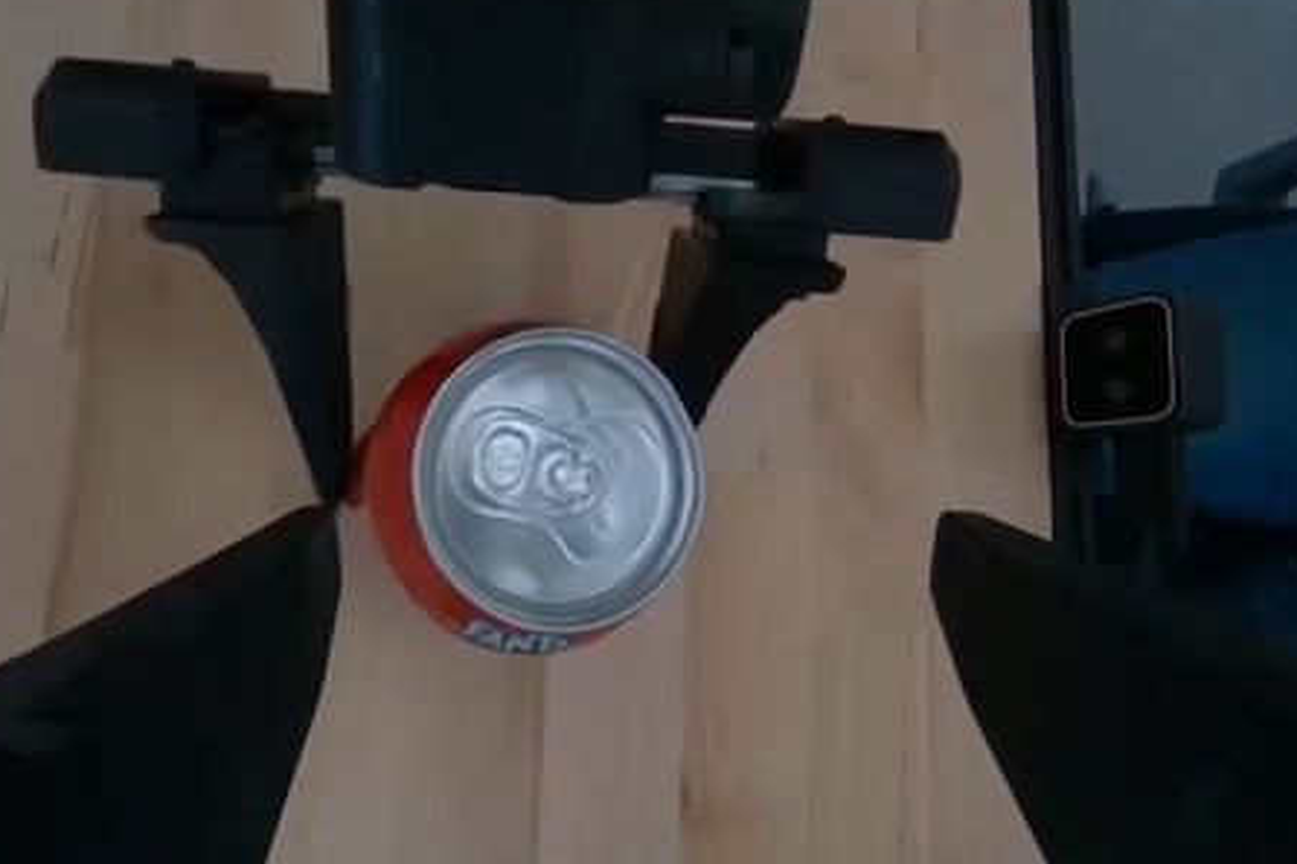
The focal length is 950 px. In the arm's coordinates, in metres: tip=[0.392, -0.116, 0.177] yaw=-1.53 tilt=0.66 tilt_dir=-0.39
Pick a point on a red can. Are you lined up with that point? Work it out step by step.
Red can: at (530, 461)
Going straight down, the gripper lands at: (529, 586)
Offset right in the image ≈ 0.000 m
Offset up in the image ≈ 0.022 m
Image right, in the arm's axes = (cos(yaw), sin(yaw)) = (cos(-1.53), sin(-1.53)) = (0.041, -0.999)
Image up, in the arm's axes = (-sin(yaw), cos(yaw)) = (0.999, 0.041)
Move = offset right * image right + offset up * image up = 0.000 * (0.041, -0.999) + 0.022 * (0.999, 0.041) = (0.022, 0.001) m
New position = tip + move = (0.392, -0.116) + (0.022, 0.001) = (0.414, -0.115) m
Length of the move = sqrt(0.022^2 + 0.001^2) = 0.022 m
Lined up (within 0.02 m)? 0.022 >= 0.02, so no
